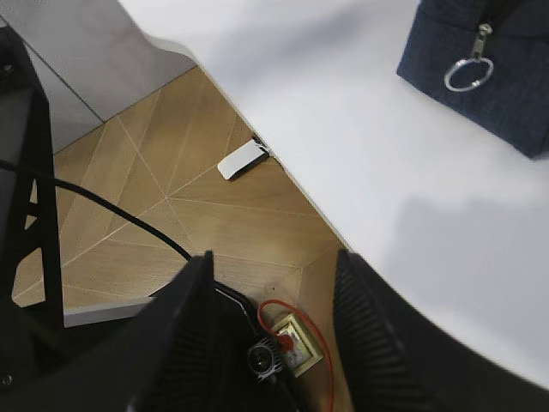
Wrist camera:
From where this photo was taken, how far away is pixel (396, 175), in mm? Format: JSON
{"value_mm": 320}

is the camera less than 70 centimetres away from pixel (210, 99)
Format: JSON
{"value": false}

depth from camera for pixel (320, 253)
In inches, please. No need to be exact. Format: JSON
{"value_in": 42}

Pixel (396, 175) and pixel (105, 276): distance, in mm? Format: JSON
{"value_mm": 1058}

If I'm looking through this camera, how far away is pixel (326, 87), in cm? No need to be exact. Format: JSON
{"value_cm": 37}

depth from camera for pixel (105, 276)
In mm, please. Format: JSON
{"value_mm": 1176}

